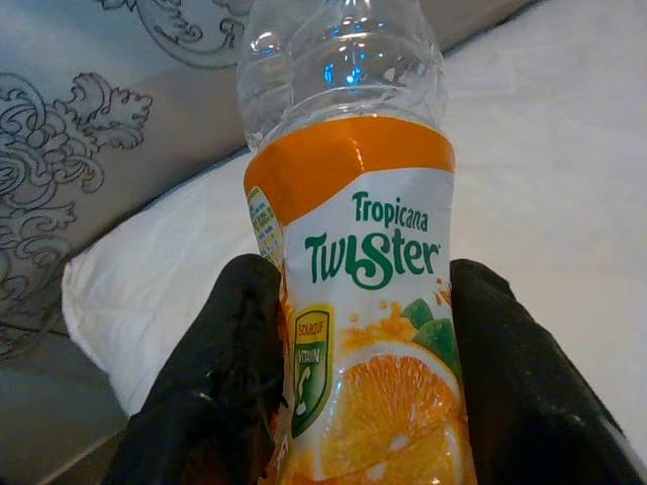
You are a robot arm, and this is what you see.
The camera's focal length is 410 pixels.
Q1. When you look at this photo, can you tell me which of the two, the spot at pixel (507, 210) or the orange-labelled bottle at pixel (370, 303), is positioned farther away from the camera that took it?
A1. spot at pixel (507, 210)

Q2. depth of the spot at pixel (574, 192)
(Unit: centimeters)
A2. 28.9

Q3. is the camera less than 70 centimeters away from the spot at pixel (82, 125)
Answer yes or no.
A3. yes

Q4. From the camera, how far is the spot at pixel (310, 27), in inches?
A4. 4.0

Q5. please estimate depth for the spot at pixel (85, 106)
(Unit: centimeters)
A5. 32.0

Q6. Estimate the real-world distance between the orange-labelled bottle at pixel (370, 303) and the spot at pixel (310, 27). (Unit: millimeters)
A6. 73

